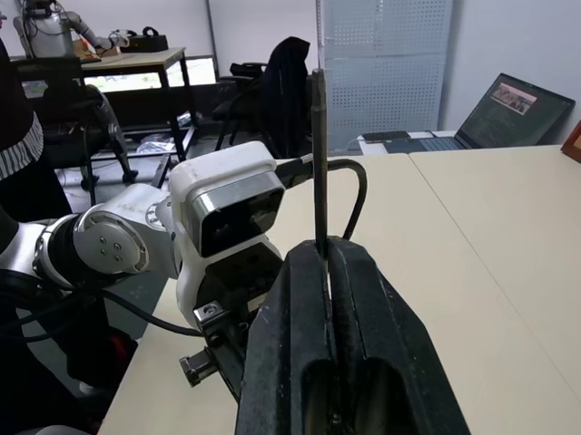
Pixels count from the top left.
The distance from the camera to the spot at pixel 151,239 comes out to twenty-five centimetres.
Between the spot at pixel 66,289 and the spot at pixel 184,228, the one lying at greater depth is the spot at pixel 66,289.
Along the viewing axis, the spot at pixel 450,234 lies beyond the spot at pixel 187,178 by thirty-six centimetres.
